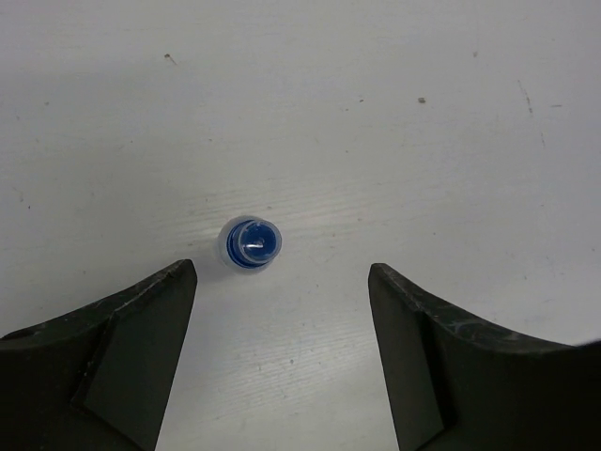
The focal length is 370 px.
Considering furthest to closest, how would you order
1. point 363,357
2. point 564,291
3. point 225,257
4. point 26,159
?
point 564,291 → point 363,357 → point 26,159 → point 225,257

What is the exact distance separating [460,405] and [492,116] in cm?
32.8

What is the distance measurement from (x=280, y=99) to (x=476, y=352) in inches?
10.19

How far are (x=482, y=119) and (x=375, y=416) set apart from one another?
268 mm

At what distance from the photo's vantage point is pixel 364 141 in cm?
30.0

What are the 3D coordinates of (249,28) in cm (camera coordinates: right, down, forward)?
(-3.4, -15.6, 28.5)

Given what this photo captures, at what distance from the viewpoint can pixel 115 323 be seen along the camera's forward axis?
88 mm

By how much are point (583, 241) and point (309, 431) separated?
0.994 feet

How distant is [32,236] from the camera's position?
0.795ft

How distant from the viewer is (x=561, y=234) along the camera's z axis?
336 millimetres

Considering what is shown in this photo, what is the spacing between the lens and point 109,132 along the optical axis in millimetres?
257

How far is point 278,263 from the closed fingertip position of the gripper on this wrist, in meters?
0.128

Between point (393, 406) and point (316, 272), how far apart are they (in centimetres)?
17.0

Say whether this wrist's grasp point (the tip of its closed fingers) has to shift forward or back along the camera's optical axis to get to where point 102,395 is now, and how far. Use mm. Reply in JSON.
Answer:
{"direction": "back", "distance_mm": 67}

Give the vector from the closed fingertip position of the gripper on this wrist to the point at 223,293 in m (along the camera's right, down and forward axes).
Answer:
(-0.046, 0.030, 0.117)

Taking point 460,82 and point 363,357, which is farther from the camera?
point 460,82

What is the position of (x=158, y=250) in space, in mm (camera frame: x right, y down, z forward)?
(-95, 15, 259)

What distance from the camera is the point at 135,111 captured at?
262 mm

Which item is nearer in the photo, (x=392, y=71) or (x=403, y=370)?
(x=403, y=370)

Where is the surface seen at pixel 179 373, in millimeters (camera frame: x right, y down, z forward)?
(-79, 101, 256)

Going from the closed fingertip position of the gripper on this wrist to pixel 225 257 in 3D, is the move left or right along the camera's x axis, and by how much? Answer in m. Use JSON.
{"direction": "left", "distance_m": 0.029}

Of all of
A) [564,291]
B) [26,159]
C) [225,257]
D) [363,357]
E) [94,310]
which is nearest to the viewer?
[94,310]

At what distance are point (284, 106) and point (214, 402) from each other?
225 mm

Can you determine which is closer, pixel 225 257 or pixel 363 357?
pixel 225 257

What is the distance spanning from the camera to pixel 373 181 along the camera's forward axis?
299 mm

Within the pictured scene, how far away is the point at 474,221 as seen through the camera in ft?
1.040

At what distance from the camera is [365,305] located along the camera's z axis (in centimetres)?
29.0
